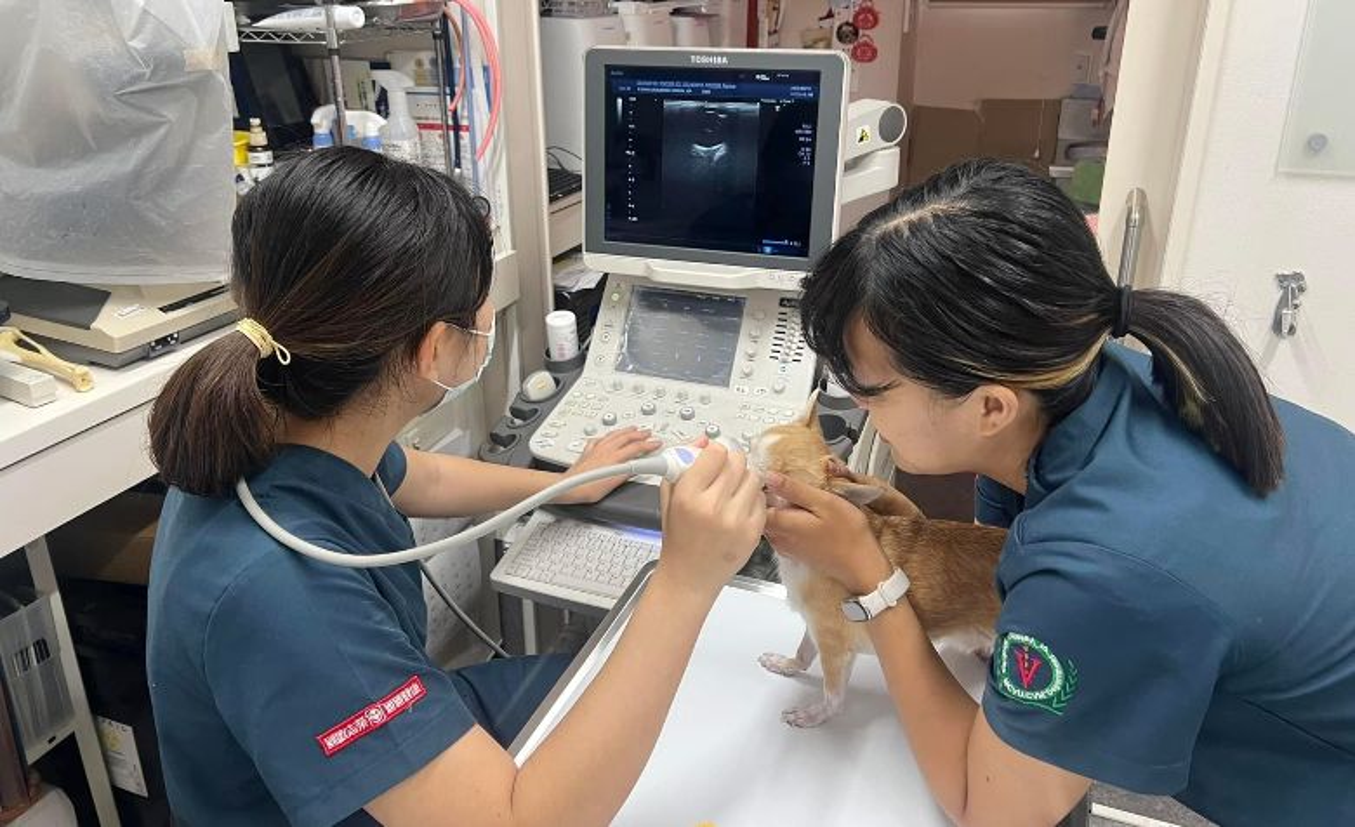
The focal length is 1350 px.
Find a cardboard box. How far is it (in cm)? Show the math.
Position in the image: (982, 134)
Endpoints: (909, 145), (1057, 125)
Size in pixels = √((1057 - 909)² + (145 - 125)²) = 149 px
Physical size ≈ 40.2 cm
Distance = focal length · physical size / size in pixels = 1350 · 40.2 / 149 = 364.2 cm
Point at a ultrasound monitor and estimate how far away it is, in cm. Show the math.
Position in the image: (713, 160)
Endpoints: (588, 174), (838, 150)
Size in pixels = √((838 - 588)² + (174 - 150)²) = 251 px
Physical size ≈ 37.9 cm
Distance = focal length · physical size / size in pixels = 1350 · 37.9 / 251 = 203.8 cm
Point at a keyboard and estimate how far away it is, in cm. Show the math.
Position in the image: (574, 560)
Endpoints: (494, 567), (657, 555)
Size in pixels = √((657 - 494)² + (567 - 555)²) = 163 px
Physical size ≈ 22.8 cm
Distance = focal length · physical size / size in pixels = 1350 · 22.8 / 163 = 188.8 cm
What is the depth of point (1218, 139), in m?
2.14
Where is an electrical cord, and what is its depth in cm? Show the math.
Position in the image: (502, 520)
Endpoints: (273, 537), (694, 461)
Size in pixels = √((694 - 273)² + (537 - 461)²) = 428 px
Physical size ≈ 43.9 cm
Distance = focal length · physical size / size in pixels = 1350 · 43.9 / 428 = 138.5 cm
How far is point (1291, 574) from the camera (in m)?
1.27
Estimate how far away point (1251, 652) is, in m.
1.26
